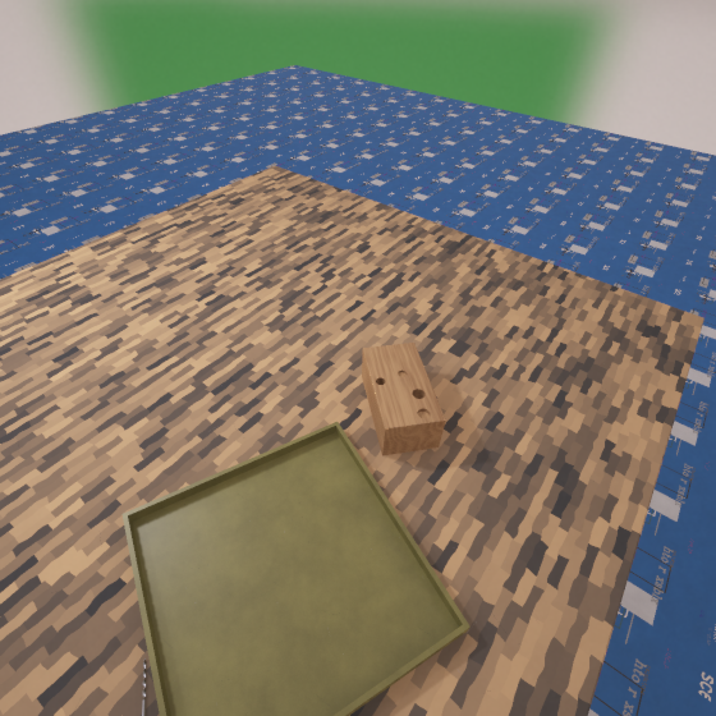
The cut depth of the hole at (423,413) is 0.6 cm.
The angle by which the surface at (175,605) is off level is 0 deg.
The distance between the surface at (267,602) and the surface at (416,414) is 27.5 cm.
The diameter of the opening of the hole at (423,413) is 1.7 cm.
